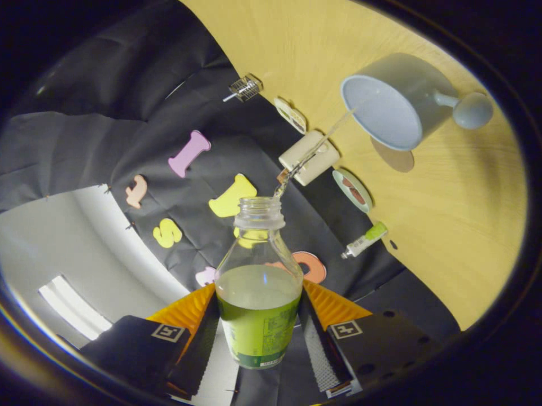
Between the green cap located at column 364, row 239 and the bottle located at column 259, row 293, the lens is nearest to the bottle.
